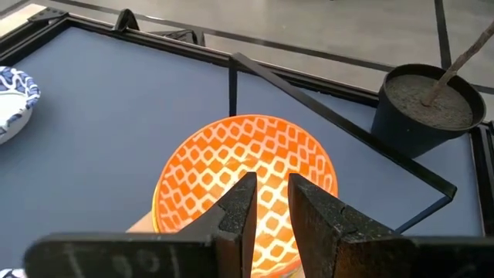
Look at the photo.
Operator: Relative to the dark pot at pixel [407, 134], is the camera's pointing error a rightward one?
Robot: no
Operator: Between saying the dark pot at pixel [407, 134] is on the photo's right and saying it is on the photo's left, which is the mistake, the first or the second?
Robot: the second
